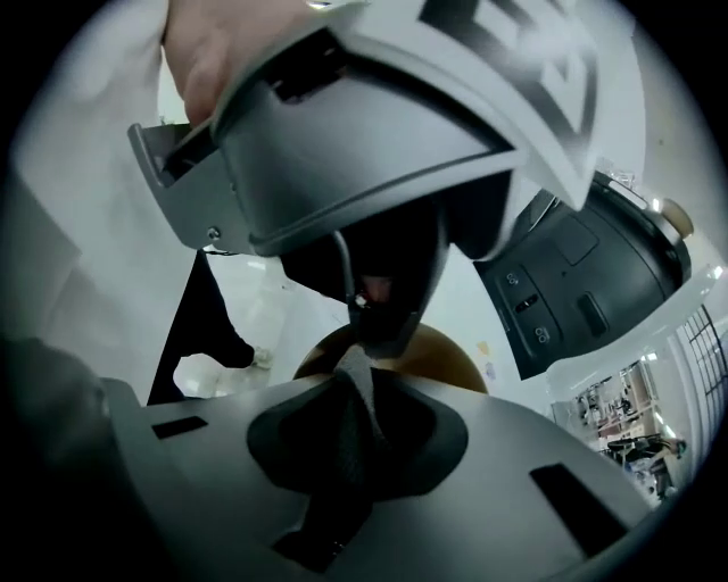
Compute the depth of pixel (389, 287) in camera coordinates. Measure in inches. No need to be exact. Write numbers in words.
three inches

Which is farther out, pixel (308, 384) or pixel (449, 329)?
pixel (449, 329)

Which of pixel (491, 358) and pixel (286, 290) is at the greater distance from the camera?
pixel (286, 290)

depth of pixel (270, 325)
Measure in inches. No need to be exact. Write numbers in words.
thirty-six inches

What's the distance from my viewpoint to pixel (496, 396)? Measure in inches. No need to be exact. Write numbers in words.
ten inches

